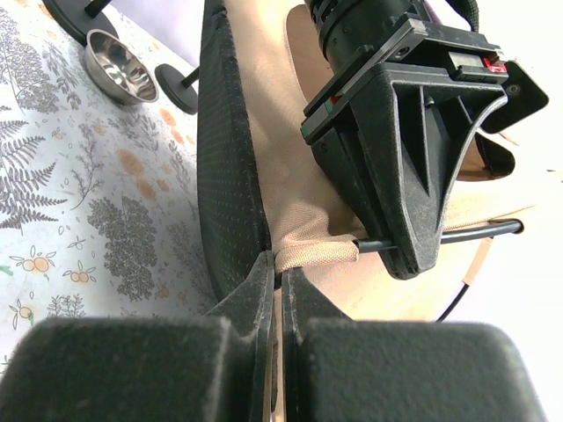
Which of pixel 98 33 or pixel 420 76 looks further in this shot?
pixel 98 33

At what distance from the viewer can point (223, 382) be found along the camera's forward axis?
36 millimetres

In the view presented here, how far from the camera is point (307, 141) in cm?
18.0

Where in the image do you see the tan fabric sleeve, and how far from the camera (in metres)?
[312, 255], 0.126 metres

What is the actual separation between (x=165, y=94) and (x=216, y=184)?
0.50 m

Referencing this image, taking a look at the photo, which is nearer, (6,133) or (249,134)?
(249,134)

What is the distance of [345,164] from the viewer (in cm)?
16.2

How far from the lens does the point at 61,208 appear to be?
1.062ft

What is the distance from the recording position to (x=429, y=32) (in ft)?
0.49

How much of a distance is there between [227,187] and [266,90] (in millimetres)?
67

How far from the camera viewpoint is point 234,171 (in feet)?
0.64

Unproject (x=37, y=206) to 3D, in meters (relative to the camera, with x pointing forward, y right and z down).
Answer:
(0.304, -0.217, -0.008)

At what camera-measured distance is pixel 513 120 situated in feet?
0.73

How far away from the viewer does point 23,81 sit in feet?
1.19

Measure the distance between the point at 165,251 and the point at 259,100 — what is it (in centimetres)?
27.1

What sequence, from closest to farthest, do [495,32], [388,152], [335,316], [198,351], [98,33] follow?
[198,351] < [335,316] < [388,152] < [98,33] < [495,32]

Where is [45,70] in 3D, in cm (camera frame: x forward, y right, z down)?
(39.8, -27.6, -16.8)

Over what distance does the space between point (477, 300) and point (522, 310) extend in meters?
0.07
